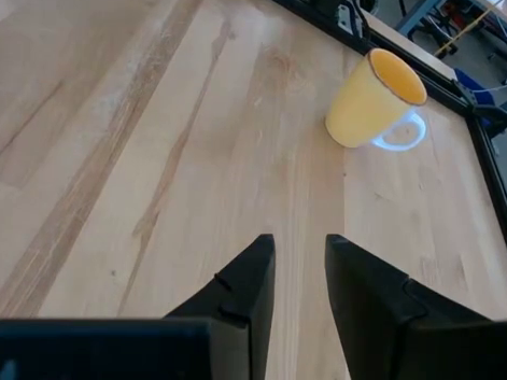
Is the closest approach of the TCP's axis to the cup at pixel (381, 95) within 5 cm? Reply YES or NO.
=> NO.
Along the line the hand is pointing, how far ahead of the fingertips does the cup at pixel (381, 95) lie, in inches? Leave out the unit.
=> 11.4
